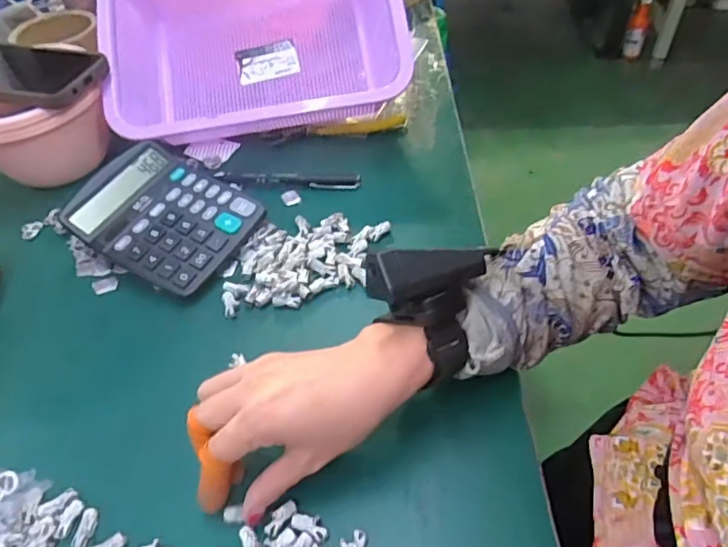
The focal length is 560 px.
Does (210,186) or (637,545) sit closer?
(637,545)

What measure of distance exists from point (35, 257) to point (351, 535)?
39.5 cm

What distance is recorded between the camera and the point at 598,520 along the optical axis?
0.360m

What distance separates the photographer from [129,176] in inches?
20.48

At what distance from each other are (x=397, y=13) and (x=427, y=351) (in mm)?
392

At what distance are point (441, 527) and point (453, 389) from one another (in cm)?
8.7

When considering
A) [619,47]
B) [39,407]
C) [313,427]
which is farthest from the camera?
[619,47]

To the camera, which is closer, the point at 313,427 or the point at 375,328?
the point at 313,427

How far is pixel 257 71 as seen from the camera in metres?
0.636

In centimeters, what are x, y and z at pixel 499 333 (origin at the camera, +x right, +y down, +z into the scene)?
(8.5, 3.8, 35.0)

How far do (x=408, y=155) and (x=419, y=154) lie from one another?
0.014 m

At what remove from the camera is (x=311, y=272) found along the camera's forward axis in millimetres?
469

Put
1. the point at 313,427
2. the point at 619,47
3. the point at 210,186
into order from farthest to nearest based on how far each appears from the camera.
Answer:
the point at 619,47
the point at 210,186
the point at 313,427

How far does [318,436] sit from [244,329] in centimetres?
15.8

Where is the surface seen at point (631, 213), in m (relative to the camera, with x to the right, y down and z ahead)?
(0.168, -0.038, 0.350)

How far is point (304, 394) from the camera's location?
311mm

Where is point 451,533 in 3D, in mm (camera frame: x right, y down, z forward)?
(53, 157, 334)

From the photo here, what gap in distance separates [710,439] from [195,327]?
35.5cm

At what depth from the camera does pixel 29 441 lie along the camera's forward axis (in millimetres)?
388

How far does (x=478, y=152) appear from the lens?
5.968 ft

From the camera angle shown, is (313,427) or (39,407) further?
(39,407)

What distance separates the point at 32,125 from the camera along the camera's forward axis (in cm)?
51.5

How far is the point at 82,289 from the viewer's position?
486mm
